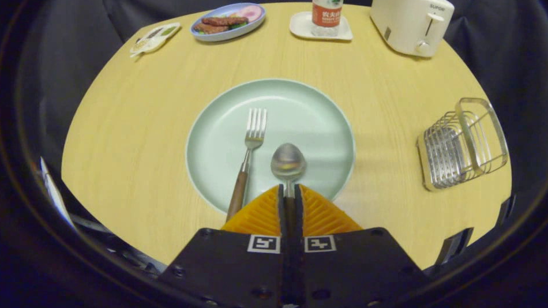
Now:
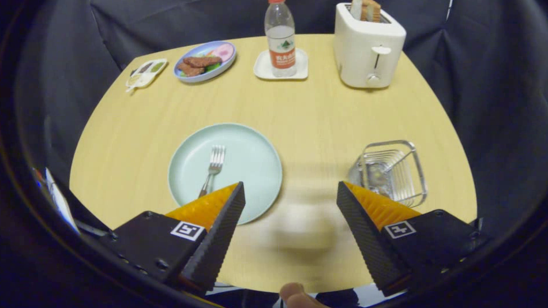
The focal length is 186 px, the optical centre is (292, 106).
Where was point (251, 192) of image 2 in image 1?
[309, 166]
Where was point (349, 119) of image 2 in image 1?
[404, 84]
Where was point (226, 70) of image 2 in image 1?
[255, 29]
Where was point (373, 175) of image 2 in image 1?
[444, 139]
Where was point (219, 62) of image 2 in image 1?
[246, 21]
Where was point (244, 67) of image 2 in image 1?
[276, 27]
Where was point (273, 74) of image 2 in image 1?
[313, 33]
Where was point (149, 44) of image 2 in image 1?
[159, 13]
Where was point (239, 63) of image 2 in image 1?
[269, 24]
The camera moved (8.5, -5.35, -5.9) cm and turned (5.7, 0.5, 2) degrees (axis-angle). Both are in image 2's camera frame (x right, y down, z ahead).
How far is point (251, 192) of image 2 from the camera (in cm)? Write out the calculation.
Same point in image 1: (309, 166)
Lens distortion: too large to triangulate
Depth by eye ~ 25.6 cm
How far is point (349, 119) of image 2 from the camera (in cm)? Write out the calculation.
Same point in image 1: (404, 84)
Lens distortion: too large to triangulate
Depth by eye ~ 35.5 cm
